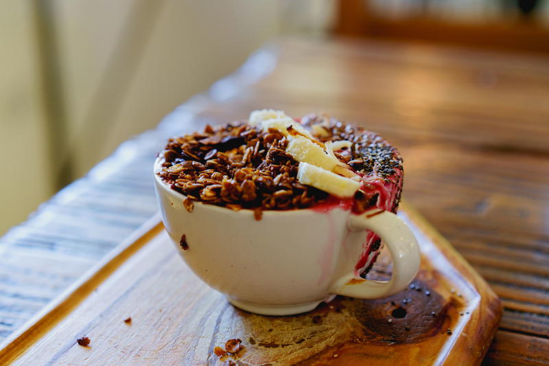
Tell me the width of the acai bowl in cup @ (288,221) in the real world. 0.130 m
